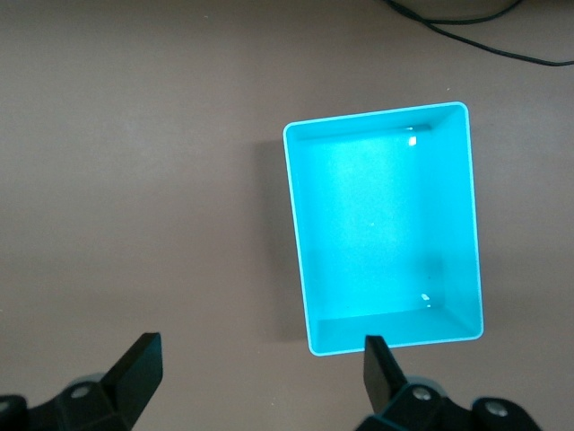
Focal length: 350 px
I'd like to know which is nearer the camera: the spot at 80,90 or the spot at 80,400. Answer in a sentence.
The spot at 80,400 is nearer the lens.
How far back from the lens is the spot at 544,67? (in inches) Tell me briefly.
Close to 20.8 in.
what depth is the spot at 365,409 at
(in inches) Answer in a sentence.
It's 23.4 in away.
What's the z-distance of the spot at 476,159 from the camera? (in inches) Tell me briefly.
Looks like 21.5 in.
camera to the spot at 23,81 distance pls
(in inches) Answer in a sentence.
The camera is 21.9 in from the spot at 23,81.
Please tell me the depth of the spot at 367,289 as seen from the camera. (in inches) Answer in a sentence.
I'd estimate 22.5 in.
